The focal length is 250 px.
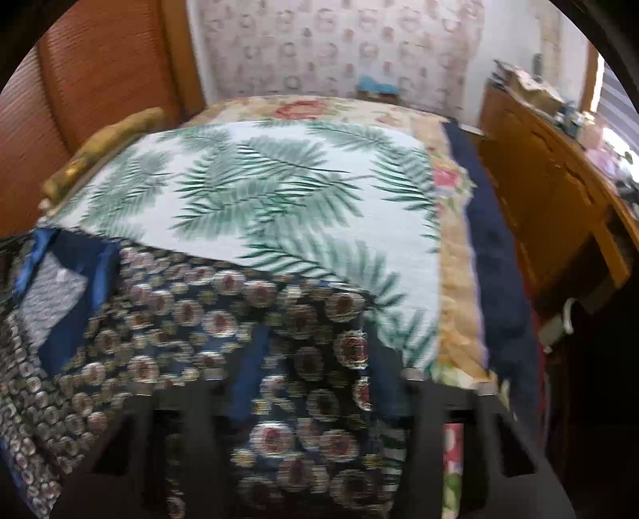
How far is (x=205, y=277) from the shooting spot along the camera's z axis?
5.47 inches

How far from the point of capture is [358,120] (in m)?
0.958

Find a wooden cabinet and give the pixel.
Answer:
[539,192]

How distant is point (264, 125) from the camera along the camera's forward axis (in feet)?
0.978

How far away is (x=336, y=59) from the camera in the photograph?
1.431m

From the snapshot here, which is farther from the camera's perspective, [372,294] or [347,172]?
[347,172]

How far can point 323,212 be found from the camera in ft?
0.597

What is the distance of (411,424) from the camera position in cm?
5.6

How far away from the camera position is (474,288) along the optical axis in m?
0.422

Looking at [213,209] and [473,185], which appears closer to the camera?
[213,209]

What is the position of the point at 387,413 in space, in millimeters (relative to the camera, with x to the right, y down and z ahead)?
(22, 44, 61)

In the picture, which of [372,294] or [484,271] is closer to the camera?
[372,294]

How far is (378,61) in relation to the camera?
1363mm

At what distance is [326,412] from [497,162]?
1886 mm

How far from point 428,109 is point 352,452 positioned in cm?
219.3

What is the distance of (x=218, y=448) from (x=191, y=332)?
8.6 centimetres

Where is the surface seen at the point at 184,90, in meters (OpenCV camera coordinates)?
(-0.791, -1.064, 1.071)

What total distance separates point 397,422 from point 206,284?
0.402ft
